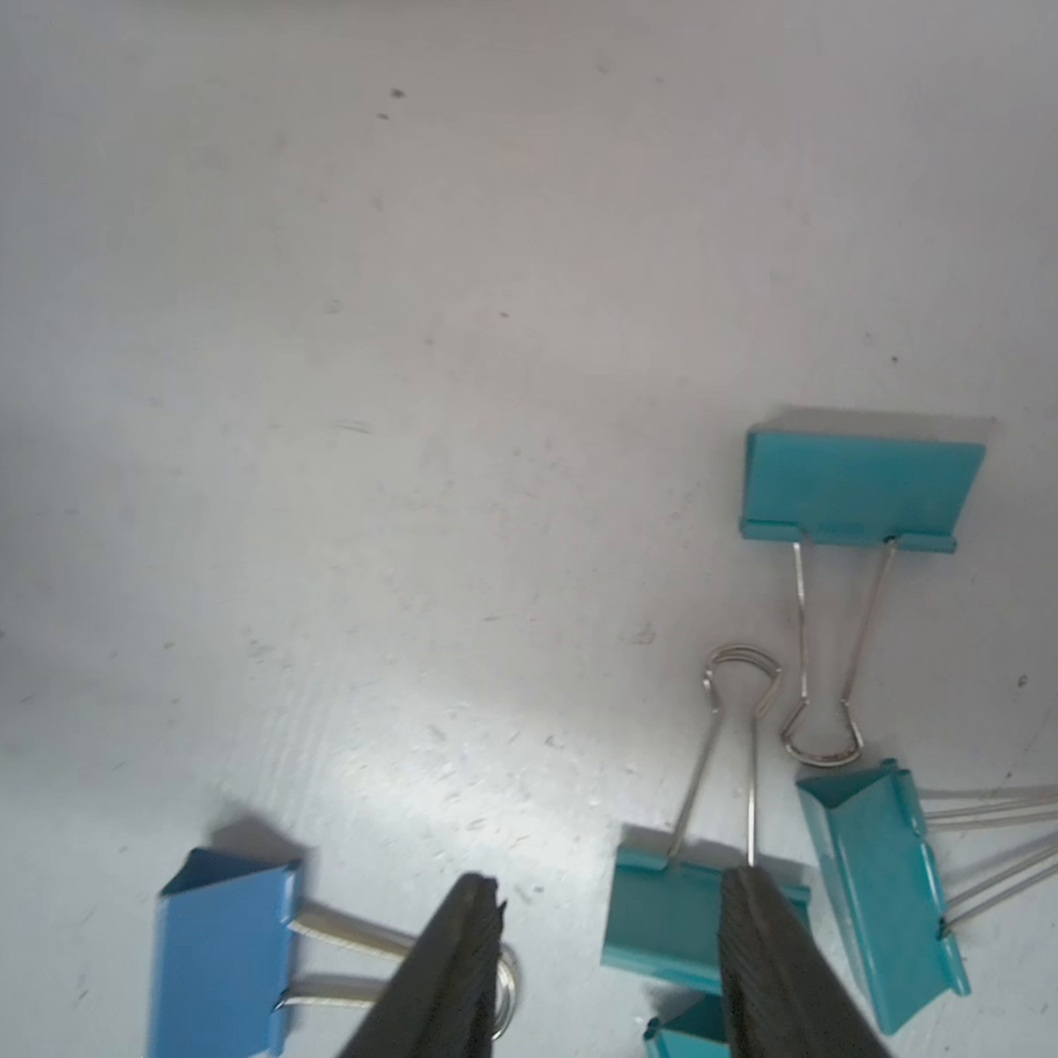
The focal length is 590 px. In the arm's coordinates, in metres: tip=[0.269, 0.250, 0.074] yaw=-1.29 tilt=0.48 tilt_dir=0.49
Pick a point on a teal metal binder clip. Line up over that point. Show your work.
Teal metal binder clip: pixel (897, 912)
Spot straight below the gripper: (594, 753)
Gap right in the image ~ 0.072 m
Gap up in the image ~ -0.030 m
Image right, in the arm's axes = (cos(yaw), sin(yaw)) = (cos(-1.29), sin(-1.29)) = (0.277, -0.961)
Image up, in the arm's axes = (-sin(yaw), cos(yaw)) = (0.961, 0.277)
Move = gap right * image right + gap up * image up = 0.072 * (0.277, -0.961) + (-0.030) * (0.961, 0.277) = (-0.009, -0.078) m
Goal = tip + move = (0.269, 0.250) + (-0.009, -0.078) = (0.260, 0.172) m
Length of the move = sqrt((-0.009)**2 + (-0.078)**2) = 0.079 m
Lined up before moving (within 0.02 m)? 0.079 >= 0.02, so no
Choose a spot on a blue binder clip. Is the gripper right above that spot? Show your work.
Blue binder clip: pixel (861, 479)
Spot straight below the gripper: (594, 753)
Gap right in the image ~ 0.062 m
Gap up in the image ~ 0.066 m
Image right, in the arm's axes = (cos(yaw), sin(yaw)) = (cos(-1.29), sin(-1.29)) = (0.277, -0.961)
Image up, in the arm's axes = (-sin(yaw), cos(yaw)) = (0.961, 0.277)
Move = gap right * image right + gap up * image up = 0.062 * (0.277, -0.961) + 0.066 * (0.961, 0.277) = (0.081, -0.041) m
Goal = tip + move = (0.269, 0.250) + (0.081, -0.041) = (0.350, 0.209) m
Length of the move = sqrt(0.081**2 + (-0.041)**2) = 0.091 m
Lined up (within 0.02 m)? 0.091 >= 0.02, so no
